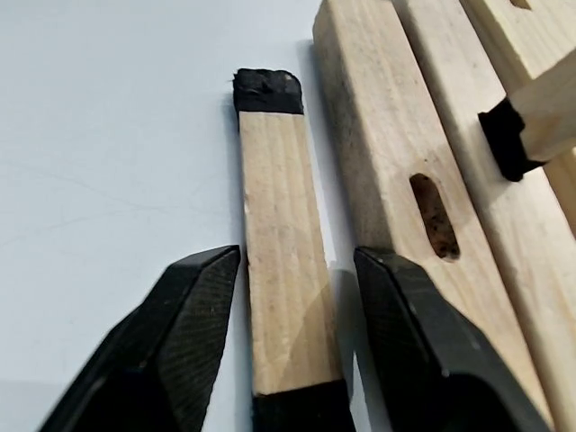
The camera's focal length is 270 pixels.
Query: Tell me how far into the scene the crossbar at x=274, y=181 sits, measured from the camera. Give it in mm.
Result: Roughly 104 mm.
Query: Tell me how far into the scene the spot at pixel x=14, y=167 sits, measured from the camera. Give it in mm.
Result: Roughly 102 mm.
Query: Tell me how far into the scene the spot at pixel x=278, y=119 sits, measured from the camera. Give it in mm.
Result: Roughly 115 mm.
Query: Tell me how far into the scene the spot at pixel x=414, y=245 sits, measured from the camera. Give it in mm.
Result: Roughly 88 mm.
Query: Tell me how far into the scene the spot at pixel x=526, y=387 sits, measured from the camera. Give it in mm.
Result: Roughly 80 mm.
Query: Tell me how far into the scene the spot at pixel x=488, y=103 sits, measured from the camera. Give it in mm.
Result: Roughly 113 mm.
